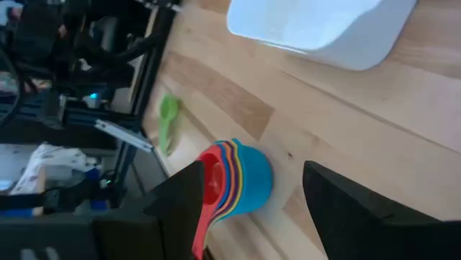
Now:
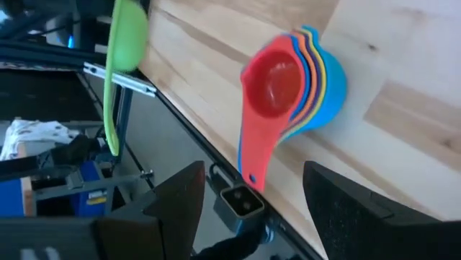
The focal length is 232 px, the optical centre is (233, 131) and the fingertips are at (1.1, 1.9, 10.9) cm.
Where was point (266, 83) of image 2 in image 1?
[212, 173]
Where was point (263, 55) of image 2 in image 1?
[206, 154]
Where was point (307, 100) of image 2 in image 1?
[228, 194]
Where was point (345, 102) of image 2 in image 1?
[271, 193]
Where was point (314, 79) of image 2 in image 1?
[233, 180]
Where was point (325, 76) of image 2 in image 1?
[242, 177]
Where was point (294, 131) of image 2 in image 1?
[222, 215]
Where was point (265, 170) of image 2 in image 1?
[202, 246]
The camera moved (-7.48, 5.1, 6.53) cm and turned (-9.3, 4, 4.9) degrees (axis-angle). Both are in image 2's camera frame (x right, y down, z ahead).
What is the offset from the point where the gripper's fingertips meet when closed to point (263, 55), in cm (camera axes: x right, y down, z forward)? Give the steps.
In image 1: (206, 154)
Lens distortion: small
With the camera's turn undone = (206, 154) rotated by (9.3, -4, -4.9) degrees = (190, 119)
Parallax in x = 190 - 263 = -73 px
Pixels from centre = 190 - 233 = -43 px
Depth = (focal length * move right - pixels from centre * move ahead) / parallax = (232 * (-7.48) - (-43) * 6.53) / (-73) = (-1735.36 - (-280.79)) / (-73) = -1454.57 / (-73) = 19.9 cm
Right of the camera = (x - centre x) * depth / focal length = (263 - 233) * 19.9 / 232 = 2.6 cm
Down from the camera = (y - centre y) * depth / focal length = (55 - 131) * 19.9 / 232 = -6.5 cm
Offset = (right, down, depth) - fingertips = (2.6, -6.5, 19.9) - (1.1, 1.9, 10.9) = (1.5, -8.4, 9.0) cm
Is that point where the fingertips would close? no
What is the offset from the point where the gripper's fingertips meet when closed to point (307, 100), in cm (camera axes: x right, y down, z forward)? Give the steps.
In image 1: (228, 194)
Lens distortion: small
With the camera's turn undone = (228, 194) rotated by (9.3, -4, -4.9) degrees = (216, 156)
Parallax in x = 216 - 307 = -91 px
Pixels from centre = 216 - 233 = -17 px
Depth = (focal length * move right - pixels from centre * move ahead) / parallax = (232 * (-7.48) - (-17) * 6.53) / (-91) = (-1735.36 - (-111.01)) / (-91) = -1624.35 / (-91) = 17.8 cm
Right of the camera = (x - centre x) * depth / focal length = (307 - 233) * 17.8 / 232 = 5.7 cm
Down from the camera = (y - centre y) * depth / focal length = (100 - 131) * 17.8 / 232 = -2.4 cm
Offset = (right, down, depth) - fingertips = (5.7, -2.4, 17.8) - (1.1, 1.9, 10.9) = (4.6, -4.3, 6.9) cm
Is that point where the fingertips would close? no
